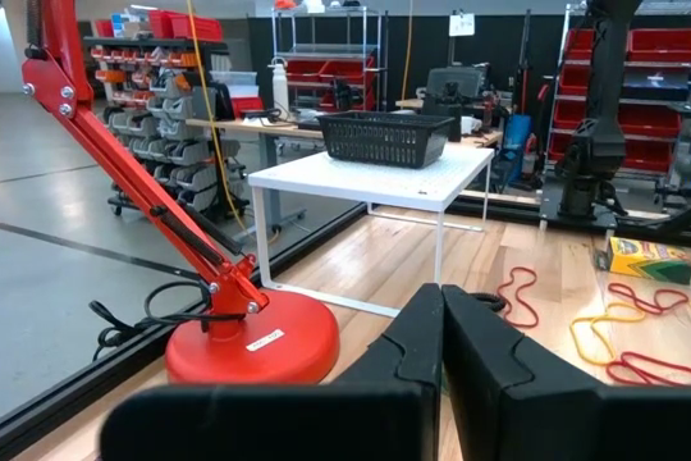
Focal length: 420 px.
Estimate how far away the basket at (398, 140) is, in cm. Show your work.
Real span ≈ 15.2 cm
Opposite edges: (324, 135), (444, 143)
Apparent span = √((444 - 324)² + (143 - 135)²) = 120 px
Depth = focal length · real span / apparent span = 420 · 15.2 / 120 = 53.2 cm
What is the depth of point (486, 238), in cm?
66.6
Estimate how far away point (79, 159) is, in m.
3.999
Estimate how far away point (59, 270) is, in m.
2.211
